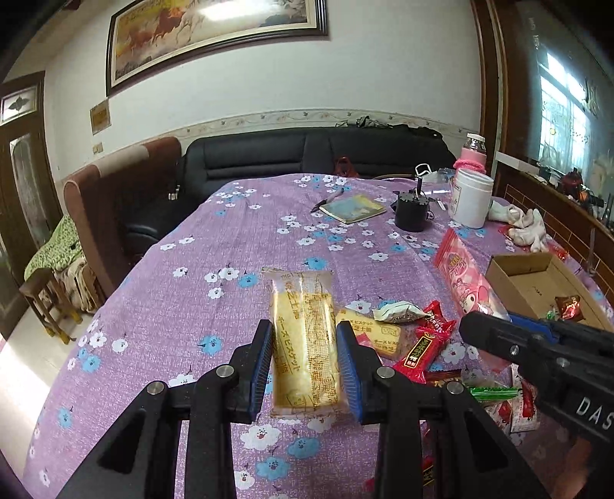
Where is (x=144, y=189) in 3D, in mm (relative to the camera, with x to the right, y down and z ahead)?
(-959, -450, 1131)

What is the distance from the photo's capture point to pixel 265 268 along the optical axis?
293mm

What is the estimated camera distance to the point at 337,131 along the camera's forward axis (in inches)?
50.86

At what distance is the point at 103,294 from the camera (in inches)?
40.33

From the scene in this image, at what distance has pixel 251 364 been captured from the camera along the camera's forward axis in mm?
83

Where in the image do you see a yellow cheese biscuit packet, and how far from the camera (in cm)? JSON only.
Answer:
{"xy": [302, 338], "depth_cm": 11.8}

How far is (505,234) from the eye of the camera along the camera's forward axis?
1.182 ft

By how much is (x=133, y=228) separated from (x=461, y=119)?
2.310m

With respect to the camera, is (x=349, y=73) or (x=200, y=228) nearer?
(x=200, y=228)

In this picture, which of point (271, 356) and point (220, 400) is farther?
point (271, 356)

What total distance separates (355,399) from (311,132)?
1507 millimetres

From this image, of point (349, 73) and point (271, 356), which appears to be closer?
point (271, 356)

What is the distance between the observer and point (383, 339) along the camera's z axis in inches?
7.70

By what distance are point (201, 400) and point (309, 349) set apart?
0.212 feet

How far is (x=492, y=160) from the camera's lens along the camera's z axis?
1107 millimetres

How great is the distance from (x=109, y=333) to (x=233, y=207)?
0.345 metres

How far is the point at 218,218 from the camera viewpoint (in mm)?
426

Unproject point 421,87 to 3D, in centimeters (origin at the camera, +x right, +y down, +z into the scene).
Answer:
(84.0, -126.1, 116.3)
